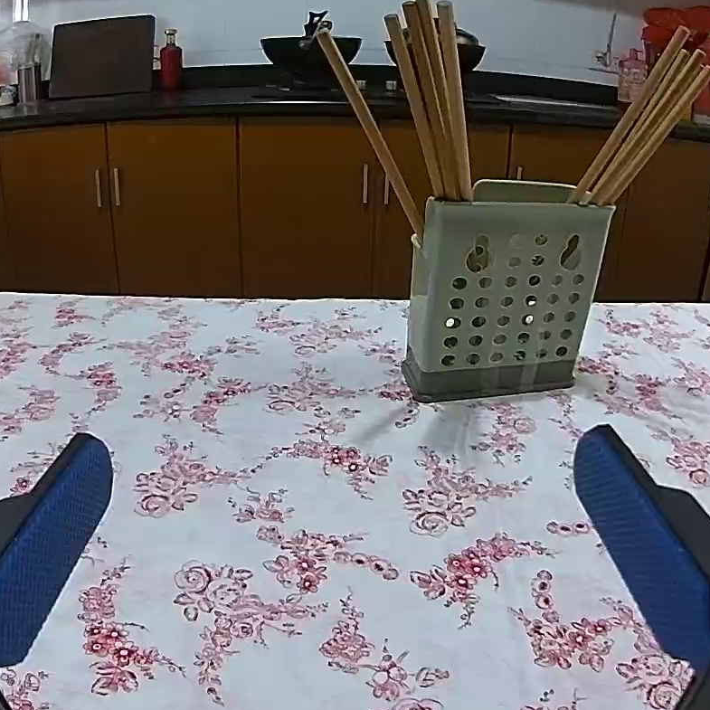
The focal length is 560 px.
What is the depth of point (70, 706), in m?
0.151
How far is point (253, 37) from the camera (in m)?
1.897
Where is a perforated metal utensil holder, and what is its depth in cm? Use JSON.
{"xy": [504, 269], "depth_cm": 35.3}
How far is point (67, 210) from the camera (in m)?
1.506
